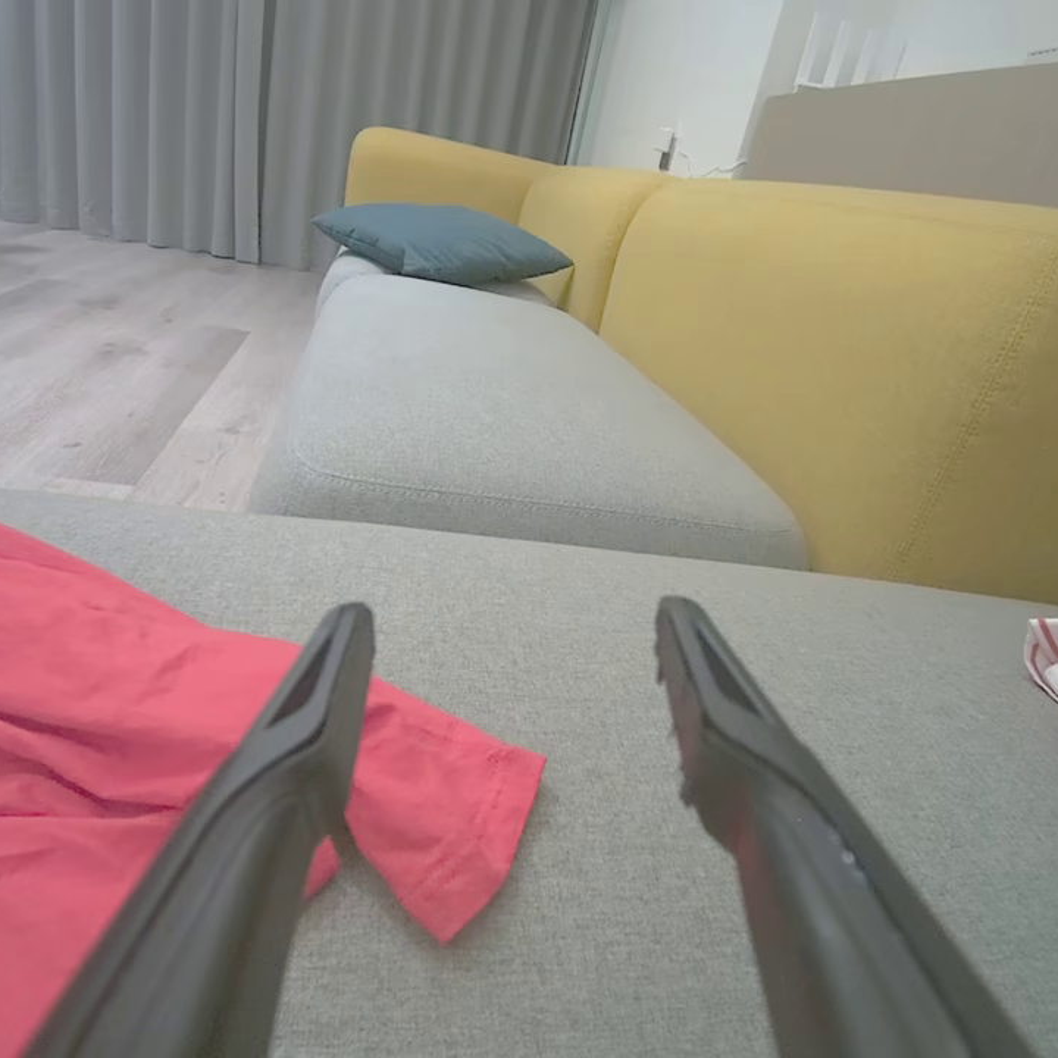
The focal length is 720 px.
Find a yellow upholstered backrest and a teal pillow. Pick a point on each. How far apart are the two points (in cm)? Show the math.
Yellow upholstered backrest: at (957, 357), depth ≈ 64.3 cm
Teal pillow: at (447, 244), depth ≈ 162.2 cm
Offset in the image plane ≈ 76.6 cm
Depth offset = 162.2 - 64.3 = 97.9 cm
Total distance = √(offset in the image plane² + depth offset²) = √(76.6² + 97.9²) = 124.3 cm
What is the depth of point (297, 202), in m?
3.367
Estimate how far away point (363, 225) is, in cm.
167.8
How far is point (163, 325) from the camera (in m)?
2.157
